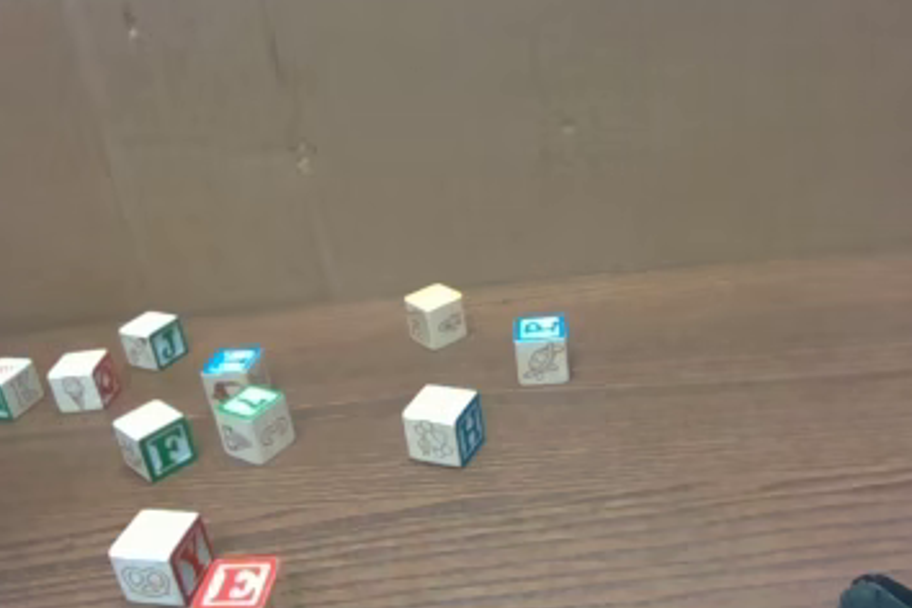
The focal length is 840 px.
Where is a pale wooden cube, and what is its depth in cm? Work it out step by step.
Position in the image: (163, 544)
Edges: (161, 511), (161, 604)
Apparent size = 604 − 511 = 93 px
Actual size ≈ 4.0 cm
Distance from the camera = focal length × actual size / apparent size = 840 × 4.0 / 93 = 36.1 cm
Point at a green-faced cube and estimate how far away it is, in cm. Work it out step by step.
Position in the image: (150, 428)
Edges: (139, 407), (171, 472)
Apparent size = √((171 − 139)² + (472 − 407)²) = 72 px
Actual size ≈ 4.0 cm
Distance from the camera = focal length × actual size / apparent size = 840 × 4.0 / 72 = 46.7 cm
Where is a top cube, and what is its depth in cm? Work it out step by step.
Position in the image: (436, 325)
Edges: (432, 287), (440, 348)
Apparent size = √((440 − 432)² + (348 − 287)²) = 62 px
Actual size ≈ 4.1 cm
Distance from the camera = focal length × actual size / apparent size = 840 × 4.1 / 62 = 55.5 cm
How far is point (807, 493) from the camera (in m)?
0.38
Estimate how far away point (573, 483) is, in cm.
40.8
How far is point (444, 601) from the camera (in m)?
0.35
